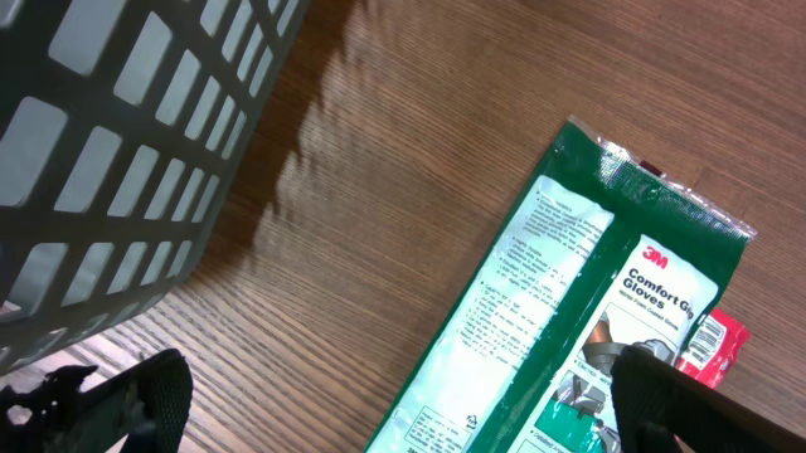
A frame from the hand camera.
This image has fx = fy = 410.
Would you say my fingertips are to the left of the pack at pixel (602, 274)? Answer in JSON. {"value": true}
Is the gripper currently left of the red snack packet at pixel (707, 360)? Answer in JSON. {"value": true}
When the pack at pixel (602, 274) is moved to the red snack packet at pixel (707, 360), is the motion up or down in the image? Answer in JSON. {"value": "down"}
